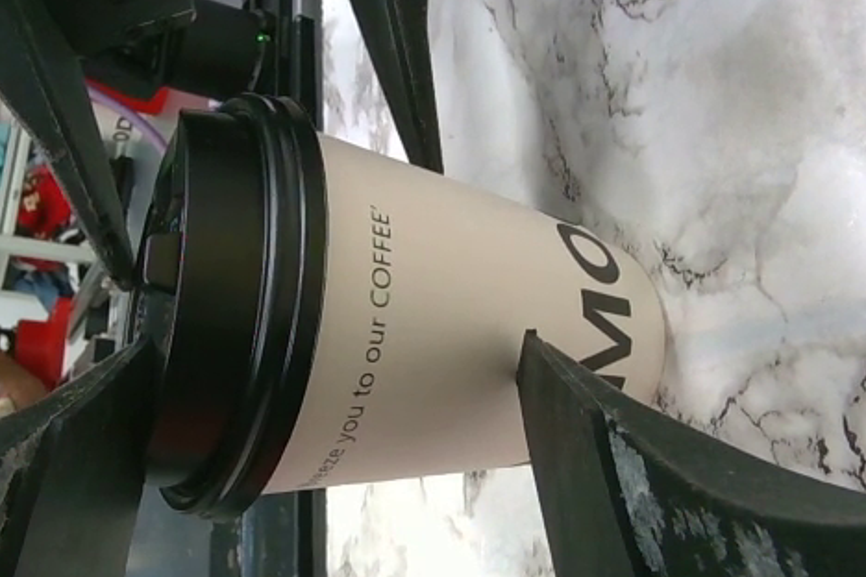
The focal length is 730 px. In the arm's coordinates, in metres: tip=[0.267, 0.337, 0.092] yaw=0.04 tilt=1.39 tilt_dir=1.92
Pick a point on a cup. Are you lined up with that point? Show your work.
Cup: at (339, 298)
Going straight down, the gripper lands at: (627, 392)
Gap right in the image ≈ 0.019 m, ignoring height (the point only appears left of the landing spot because of the viewpoint)
Gap up in the image ≈ 0.006 m
Image right, in the arm's axes = (cos(yaw), sin(yaw)) = (cos(0.04), sin(0.04)) = (0.999, 0.040)
Image up, in the arm's axes = (-sin(yaw), cos(yaw)) = (-0.040, 0.999)
Move = gap right × image right + gap up × image up = 0.019 × (0.999, 0.040) + 0.006 × (-0.040, 0.999) = (0.019, 0.007) m
Target = tip + move = (0.267, 0.337) + (0.019, 0.007) = (0.286, 0.344) m
Distance to move = √(0.019² + 0.007²) = 0.02025 m
Lined up (within 0.02 m)? 0.02025 ≥ 0.02, so no
